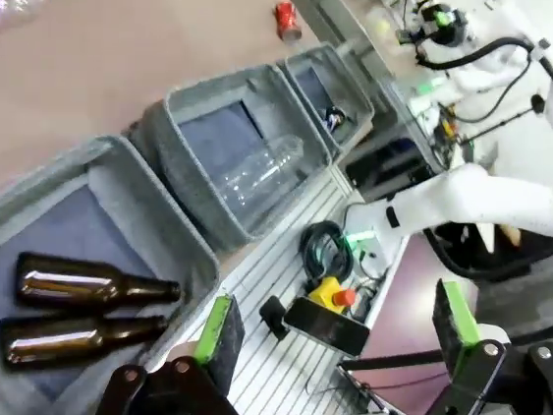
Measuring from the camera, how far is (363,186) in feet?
7.682

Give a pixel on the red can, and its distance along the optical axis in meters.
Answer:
[285, 20], 0.837 meters

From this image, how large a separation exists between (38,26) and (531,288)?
3.422 meters

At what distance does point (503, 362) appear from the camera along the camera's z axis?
0.292 feet

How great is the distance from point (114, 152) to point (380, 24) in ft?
6.147

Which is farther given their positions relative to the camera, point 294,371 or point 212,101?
point 294,371

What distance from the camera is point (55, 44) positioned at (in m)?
0.422

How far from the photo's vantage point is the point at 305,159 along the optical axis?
0.649 meters

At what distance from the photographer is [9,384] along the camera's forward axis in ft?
0.843

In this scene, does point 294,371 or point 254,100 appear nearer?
point 254,100

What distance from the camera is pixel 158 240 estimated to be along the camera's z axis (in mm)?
436

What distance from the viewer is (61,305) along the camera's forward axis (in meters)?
0.306

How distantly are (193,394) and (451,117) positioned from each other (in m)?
2.386

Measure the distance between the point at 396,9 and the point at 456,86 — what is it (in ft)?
2.788

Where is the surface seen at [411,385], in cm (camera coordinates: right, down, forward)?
(32.0, 42.4, 73.8)

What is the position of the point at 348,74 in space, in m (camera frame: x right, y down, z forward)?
(0.184, -0.340, 0.858)

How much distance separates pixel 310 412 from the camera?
27.17 inches

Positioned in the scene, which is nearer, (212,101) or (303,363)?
(212,101)
